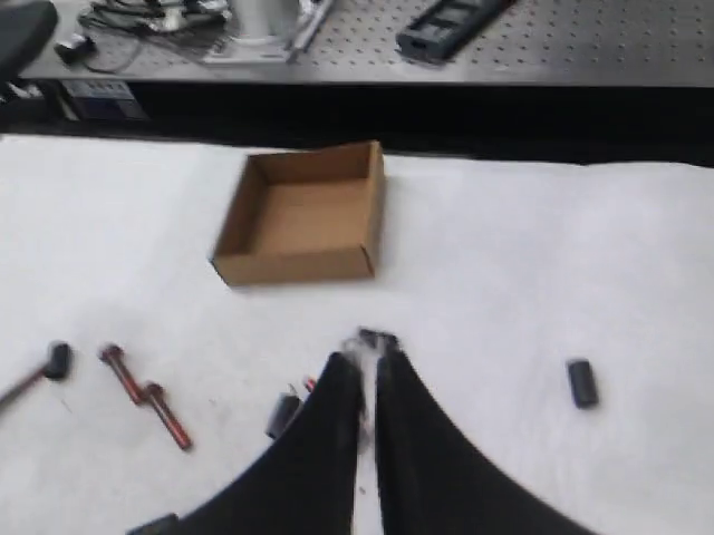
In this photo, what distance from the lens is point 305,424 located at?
0.290 ft

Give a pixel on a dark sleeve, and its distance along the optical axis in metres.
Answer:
(378, 338), 0.463 metres

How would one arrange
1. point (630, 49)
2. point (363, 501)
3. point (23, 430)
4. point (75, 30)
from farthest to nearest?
point (75, 30) → point (630, 49) → point (23, 430) → point (363, 501)

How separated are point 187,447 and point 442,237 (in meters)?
0.286

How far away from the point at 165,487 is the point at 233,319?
0.490 feet

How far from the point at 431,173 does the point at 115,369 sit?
1.182ft

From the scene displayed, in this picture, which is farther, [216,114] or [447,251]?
[216,114]

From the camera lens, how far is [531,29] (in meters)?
0.611

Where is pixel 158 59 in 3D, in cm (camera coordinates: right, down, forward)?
(-28.5, -25.3, 74.4)

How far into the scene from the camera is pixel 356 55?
2.142ft

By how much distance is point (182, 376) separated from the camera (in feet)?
1.574

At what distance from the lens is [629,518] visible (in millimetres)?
347

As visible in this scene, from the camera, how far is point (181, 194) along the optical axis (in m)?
0.637

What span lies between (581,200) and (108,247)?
499 mm

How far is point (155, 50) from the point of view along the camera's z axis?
2.499 feet

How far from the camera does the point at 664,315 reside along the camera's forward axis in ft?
1.395

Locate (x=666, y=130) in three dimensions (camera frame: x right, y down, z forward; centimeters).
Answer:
(30.0, -11.4, 54.7)

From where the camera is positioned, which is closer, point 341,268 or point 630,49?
point 341,268

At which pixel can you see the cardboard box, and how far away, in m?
(295, 264), 0.497 m
